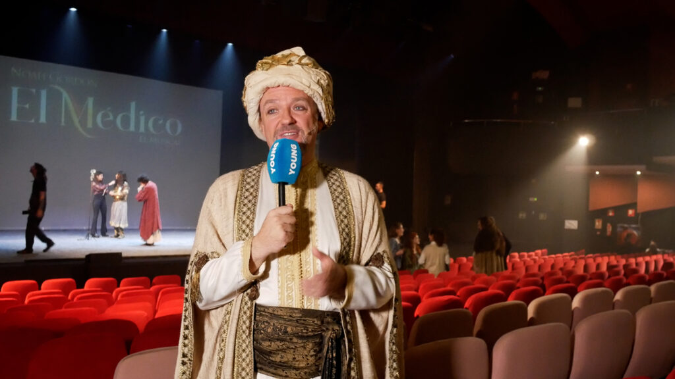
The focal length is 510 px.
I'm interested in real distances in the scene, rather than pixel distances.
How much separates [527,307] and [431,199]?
10885mm

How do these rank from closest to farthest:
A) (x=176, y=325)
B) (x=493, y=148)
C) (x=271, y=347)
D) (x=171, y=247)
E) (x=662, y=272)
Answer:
(x=271, y=347), (x=176, y=325), (x=662, y=272), (x=171, y=247), (x=493, y=148)

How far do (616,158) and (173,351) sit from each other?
14.2 meters

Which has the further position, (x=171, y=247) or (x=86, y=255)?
(x=171, y=247)

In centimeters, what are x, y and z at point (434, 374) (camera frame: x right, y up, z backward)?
(37, -70, -192)

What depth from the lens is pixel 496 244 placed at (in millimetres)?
6609

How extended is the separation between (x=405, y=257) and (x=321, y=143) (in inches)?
193

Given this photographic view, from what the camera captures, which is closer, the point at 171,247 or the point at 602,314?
the point at 602,314

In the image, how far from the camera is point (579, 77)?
49.5ft

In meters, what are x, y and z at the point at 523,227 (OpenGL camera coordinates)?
(5.74, -1.17, -15.71)

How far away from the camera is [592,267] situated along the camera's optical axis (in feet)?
25.1

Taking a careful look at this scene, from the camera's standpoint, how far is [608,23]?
15.0 metres

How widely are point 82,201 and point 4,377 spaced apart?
8008 mm

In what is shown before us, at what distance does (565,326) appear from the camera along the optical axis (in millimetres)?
2305

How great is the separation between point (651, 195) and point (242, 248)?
1795 cm

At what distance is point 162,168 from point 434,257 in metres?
5.92

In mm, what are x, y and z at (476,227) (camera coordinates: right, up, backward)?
(4249, -1155, -15484)

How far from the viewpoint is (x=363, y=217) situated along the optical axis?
4.56 ft

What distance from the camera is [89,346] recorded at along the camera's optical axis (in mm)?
1960

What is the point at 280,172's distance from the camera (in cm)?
118

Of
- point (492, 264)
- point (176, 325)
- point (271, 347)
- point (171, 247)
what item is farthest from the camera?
point (171, 247)

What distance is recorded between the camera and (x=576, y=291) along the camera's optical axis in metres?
4.44

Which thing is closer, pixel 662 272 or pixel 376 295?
pixel 376 295
